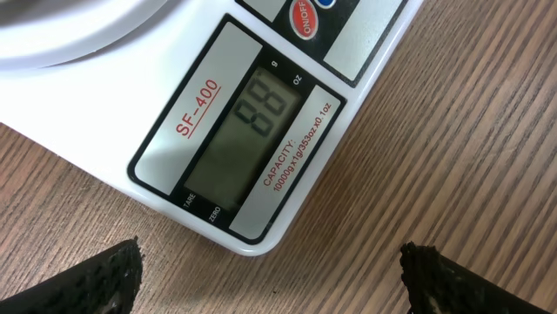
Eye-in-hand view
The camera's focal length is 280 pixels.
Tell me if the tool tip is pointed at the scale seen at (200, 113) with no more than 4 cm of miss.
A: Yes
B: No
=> B
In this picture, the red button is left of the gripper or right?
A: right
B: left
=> A
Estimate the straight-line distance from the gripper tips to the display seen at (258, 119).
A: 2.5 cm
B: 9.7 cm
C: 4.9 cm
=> C
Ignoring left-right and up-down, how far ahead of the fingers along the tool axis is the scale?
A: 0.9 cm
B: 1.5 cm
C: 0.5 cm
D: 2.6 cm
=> D
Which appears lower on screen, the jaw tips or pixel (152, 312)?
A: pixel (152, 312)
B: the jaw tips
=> A
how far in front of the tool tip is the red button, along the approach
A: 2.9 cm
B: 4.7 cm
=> B
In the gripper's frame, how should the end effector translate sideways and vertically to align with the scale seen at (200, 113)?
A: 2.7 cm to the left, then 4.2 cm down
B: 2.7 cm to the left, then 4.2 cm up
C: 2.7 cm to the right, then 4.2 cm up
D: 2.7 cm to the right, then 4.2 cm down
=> B
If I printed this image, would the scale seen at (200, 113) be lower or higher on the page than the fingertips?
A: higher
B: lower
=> A
